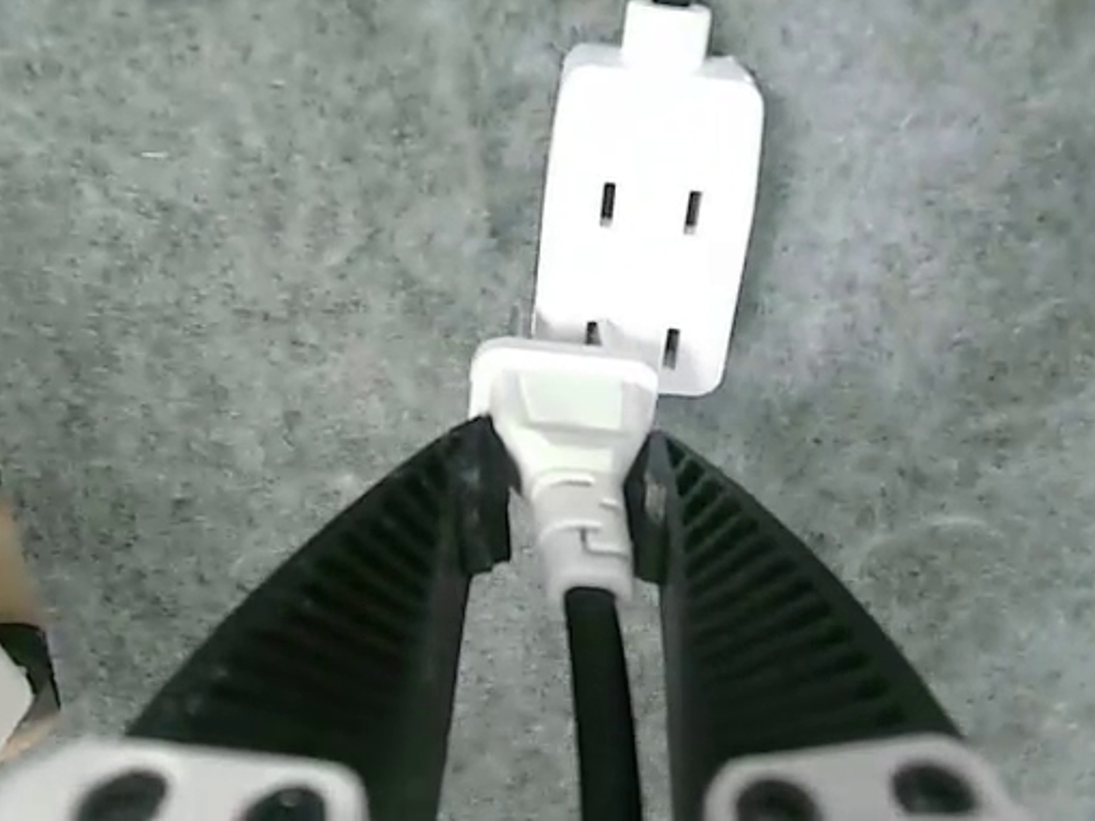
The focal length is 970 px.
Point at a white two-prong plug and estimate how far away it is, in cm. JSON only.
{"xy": [558, 411], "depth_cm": 13.3}
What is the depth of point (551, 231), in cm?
14.0
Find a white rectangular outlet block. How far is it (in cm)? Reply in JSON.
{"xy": [650, 211], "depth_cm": 14.0}
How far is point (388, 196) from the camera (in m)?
0.155
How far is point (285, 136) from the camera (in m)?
0.152
